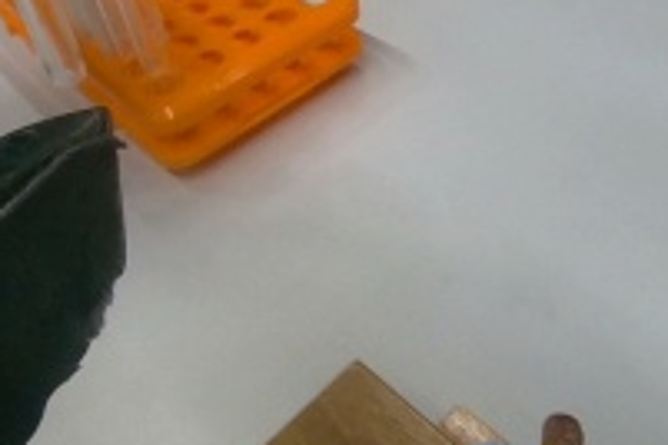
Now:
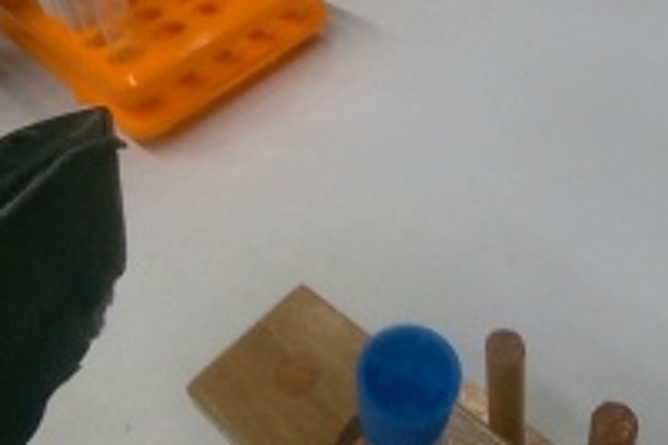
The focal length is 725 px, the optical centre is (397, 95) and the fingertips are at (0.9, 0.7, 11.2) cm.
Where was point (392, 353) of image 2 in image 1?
out of view
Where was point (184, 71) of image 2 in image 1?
[220, 102]
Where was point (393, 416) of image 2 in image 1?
out of view
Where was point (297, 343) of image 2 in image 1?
[354, 426]
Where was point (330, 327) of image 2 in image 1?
[387, 408]
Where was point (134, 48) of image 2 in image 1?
[172, 77]
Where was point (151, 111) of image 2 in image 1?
[185, 142]
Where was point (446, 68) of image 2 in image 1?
[483, 105]
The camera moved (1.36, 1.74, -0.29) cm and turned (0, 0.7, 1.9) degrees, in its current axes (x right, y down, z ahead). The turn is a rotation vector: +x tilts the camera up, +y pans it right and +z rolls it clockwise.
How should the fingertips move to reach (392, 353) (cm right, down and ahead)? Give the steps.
In image 1: out of view, so can't triangulate
Depth by eye ≈ 11.3 cm
Right of the camera = (x - centre x) * depth / focal length = (392 - 397) * 11.3 / 725 = -0.1 cm
Down from the camera = (y - centre y) * depth / focal length = (353 - 95) * 11.3 / 725 = 4.0 cm
From the fingertips = (right, down, depth) - fingertips = (-0.1, 4.0, 11.3) - (0.9, 0.7, 11.2) = (-1.0, 3.3, 0.1) cm
Would the fingertips close on that exact spot? no
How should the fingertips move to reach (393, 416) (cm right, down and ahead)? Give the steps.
In image 1: out of view, so can't triangulate
Depth by eye ≈ 10.5 cm
Right of the camera = (x - centre x) * depth / focal length = (393 - 397) * 10.5 / 725 = -0.1 cm
Down from the camera = (y - centre y) * depth / focal length = (416 - 95) * 10.5 / 725 = 4.6 cm
From the fingertips = (right, down, depth) - fingertips = (-0.1, 4.6, 10.5) - (0.9, 0.7, 11.2) = (-1.0, 3.9, -0.7) cm
Would the fingertips close on that exact spot? no
